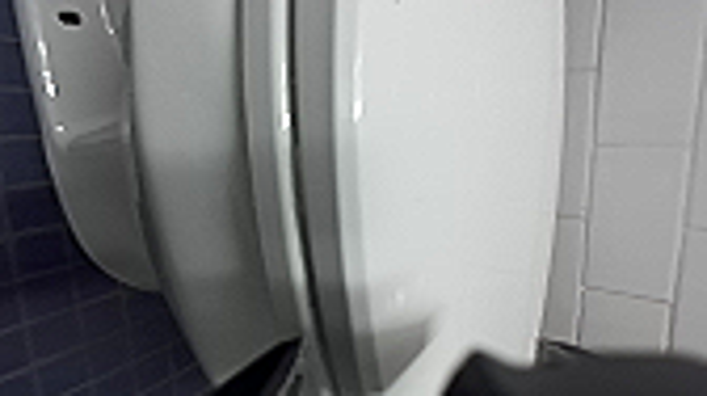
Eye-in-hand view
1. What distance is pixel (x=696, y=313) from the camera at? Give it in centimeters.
40.9
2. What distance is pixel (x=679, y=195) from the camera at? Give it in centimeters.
39.9
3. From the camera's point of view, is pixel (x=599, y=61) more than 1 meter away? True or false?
False
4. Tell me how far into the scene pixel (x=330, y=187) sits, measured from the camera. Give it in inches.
4.3
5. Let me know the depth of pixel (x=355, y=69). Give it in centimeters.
10.6
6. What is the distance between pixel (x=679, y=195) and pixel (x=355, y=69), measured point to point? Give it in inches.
18.1
